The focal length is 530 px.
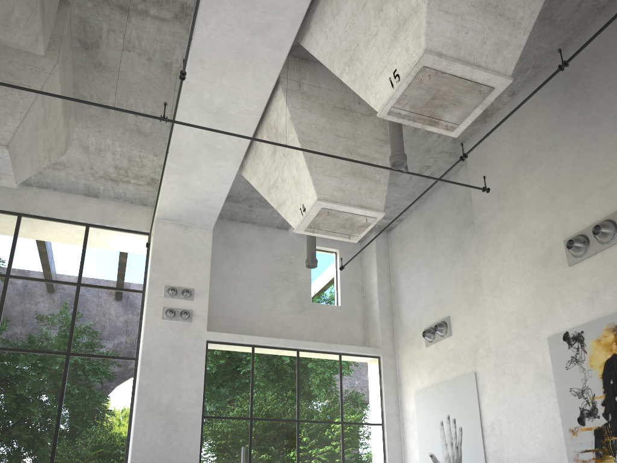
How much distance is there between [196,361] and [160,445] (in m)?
1.96

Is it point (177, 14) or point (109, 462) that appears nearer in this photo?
point (177, 14)

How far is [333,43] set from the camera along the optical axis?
25.3 ft

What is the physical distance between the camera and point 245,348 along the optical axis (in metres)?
27.6

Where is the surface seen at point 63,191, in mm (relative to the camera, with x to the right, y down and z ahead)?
(-6017, -951, 13314)

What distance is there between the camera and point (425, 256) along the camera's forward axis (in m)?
13.3

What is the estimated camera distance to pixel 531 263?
9.13 m

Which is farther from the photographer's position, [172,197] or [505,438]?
[172,197]

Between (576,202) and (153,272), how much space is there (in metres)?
8.86

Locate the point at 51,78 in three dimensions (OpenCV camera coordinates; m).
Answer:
(-3.72, -2.18, 8.04)

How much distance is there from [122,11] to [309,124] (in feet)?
11.0

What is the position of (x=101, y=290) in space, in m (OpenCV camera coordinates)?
(-12.22, 3.47, 31.13)

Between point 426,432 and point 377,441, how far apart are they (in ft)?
69.9

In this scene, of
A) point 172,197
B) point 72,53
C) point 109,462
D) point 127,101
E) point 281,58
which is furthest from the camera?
point 109,462

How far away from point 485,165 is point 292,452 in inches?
831

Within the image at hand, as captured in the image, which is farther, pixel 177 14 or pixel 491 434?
pixel 491 434

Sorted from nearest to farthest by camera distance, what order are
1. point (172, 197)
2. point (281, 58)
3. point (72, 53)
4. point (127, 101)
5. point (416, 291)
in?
point (281, 58)
point (72, 53)
point (127, 101)
point (172, 197)
point (416, 291)

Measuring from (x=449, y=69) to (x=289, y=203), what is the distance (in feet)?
12.9

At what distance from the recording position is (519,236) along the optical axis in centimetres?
956

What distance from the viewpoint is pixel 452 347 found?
11.5 meters

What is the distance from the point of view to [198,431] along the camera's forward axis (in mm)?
11083

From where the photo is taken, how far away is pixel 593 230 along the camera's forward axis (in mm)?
7810

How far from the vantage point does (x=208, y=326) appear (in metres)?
13.1
